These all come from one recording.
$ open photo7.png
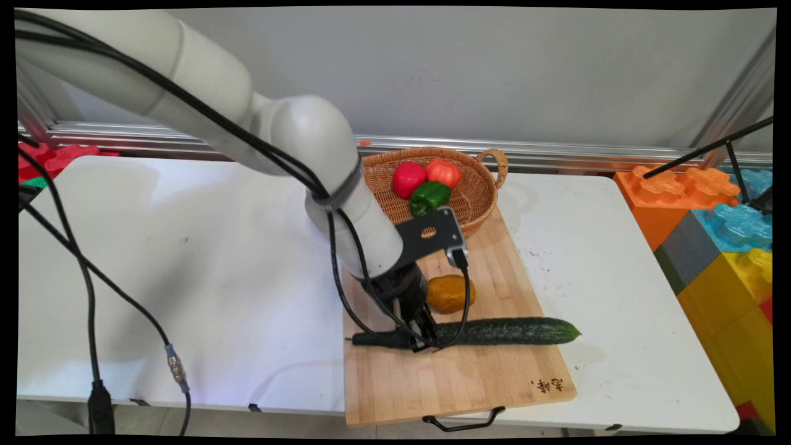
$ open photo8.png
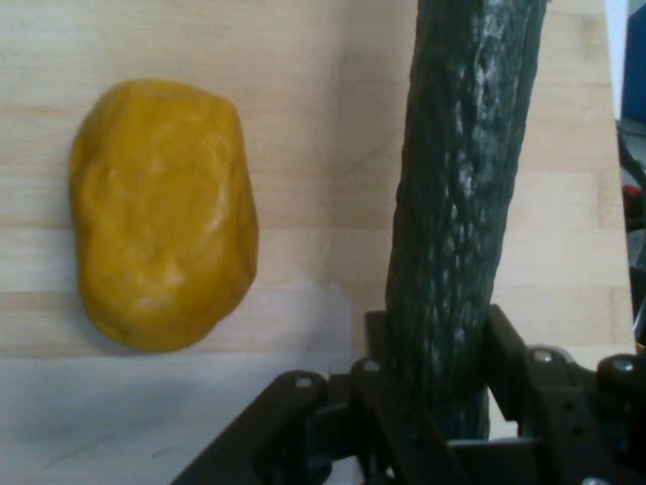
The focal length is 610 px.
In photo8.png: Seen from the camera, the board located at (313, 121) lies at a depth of 249 mm.
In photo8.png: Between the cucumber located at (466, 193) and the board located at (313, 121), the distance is 111 mm.
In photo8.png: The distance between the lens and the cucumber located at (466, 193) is 153 mm.
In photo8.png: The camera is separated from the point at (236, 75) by 247 mm.
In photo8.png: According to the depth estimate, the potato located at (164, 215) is 187 mm from the camera.
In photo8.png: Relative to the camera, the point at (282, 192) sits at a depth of 244 mm.
